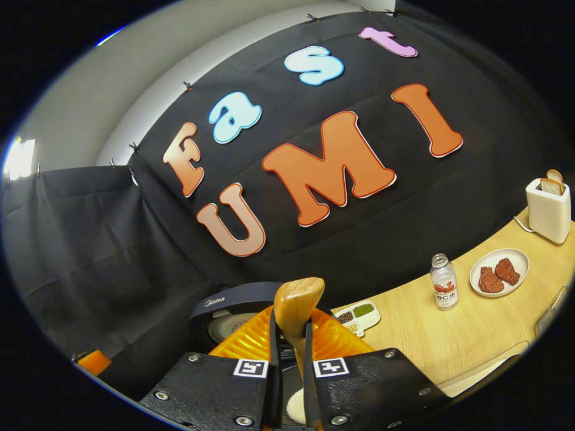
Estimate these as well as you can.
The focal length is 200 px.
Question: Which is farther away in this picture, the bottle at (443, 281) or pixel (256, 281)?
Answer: pixel (256, 281)

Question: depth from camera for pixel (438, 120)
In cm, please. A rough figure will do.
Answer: roughly 45 cm

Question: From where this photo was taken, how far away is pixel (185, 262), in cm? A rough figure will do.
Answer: roughly 92 cm

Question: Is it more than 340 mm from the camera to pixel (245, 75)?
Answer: yep

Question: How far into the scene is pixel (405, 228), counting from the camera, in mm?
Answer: roughly 583 mm

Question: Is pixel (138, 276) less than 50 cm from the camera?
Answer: nope

